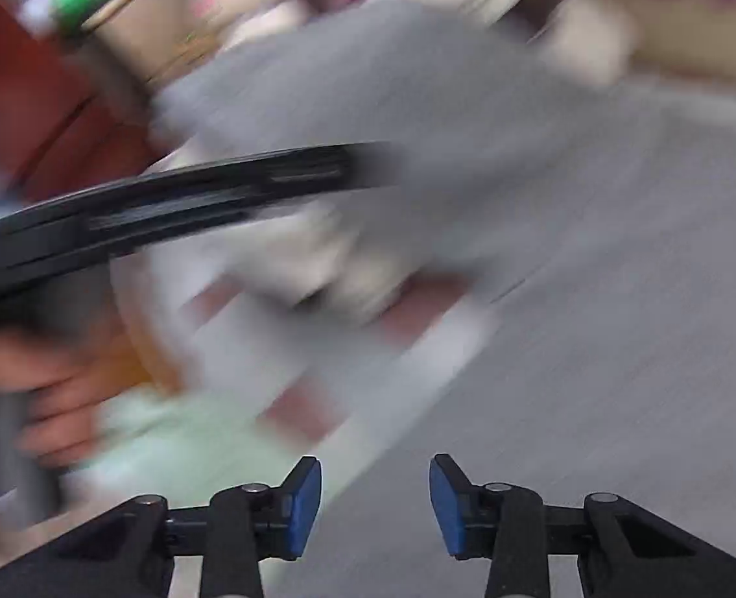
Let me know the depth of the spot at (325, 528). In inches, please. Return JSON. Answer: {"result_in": 9.8}
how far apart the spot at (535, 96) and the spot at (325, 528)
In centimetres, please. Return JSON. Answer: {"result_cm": 32.5}
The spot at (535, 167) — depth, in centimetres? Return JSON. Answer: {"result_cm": 31.9}
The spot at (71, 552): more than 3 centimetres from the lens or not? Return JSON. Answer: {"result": true}
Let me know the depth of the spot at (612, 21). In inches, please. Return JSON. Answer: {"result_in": 14.3}
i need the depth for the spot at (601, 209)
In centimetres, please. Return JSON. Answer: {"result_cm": 28.5}
